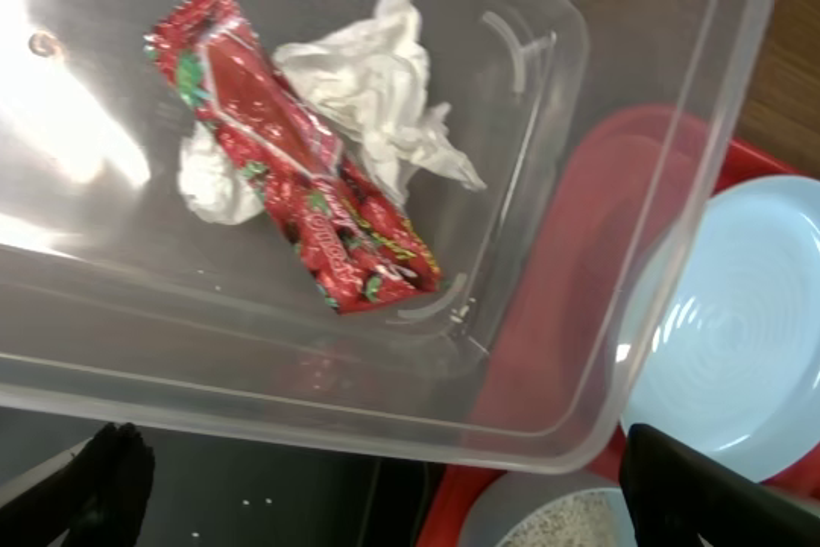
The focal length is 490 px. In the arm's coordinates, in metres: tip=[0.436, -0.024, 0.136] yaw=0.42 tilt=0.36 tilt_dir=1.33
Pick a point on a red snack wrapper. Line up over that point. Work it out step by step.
Red snack wrapper: pixel (363, 252)
Spot straight below the gripper: (317, 298)
Error right in the picture ≈ 0.016 m
Error up in the picture ≈ 0.024 m
Picture right, in the arm's axes = (cos(yaw), sin(yaw)) = (cos(0.42), sin(0.42)) = (0.913, 0.408)
Picture up, in the arm's axes = (-sin(yaw), cos(yaw)) = (-0.408, 0.913)
Move = error right · picture right + error up · picture up = 0.016 · (0.913, 0.408) + 0.024 · (-0.408, 0.913) = (0.005, 0.028) m
Target = tip + move = (0.436, -0.024) + (0.005, 0.028) = (0.441, 0.004) m
Length of the move = √(0.005² + 0.028²) = 0.028 m
Lined up before moving (within 0.02 m)? 0.028 ≥ 0.02, so no
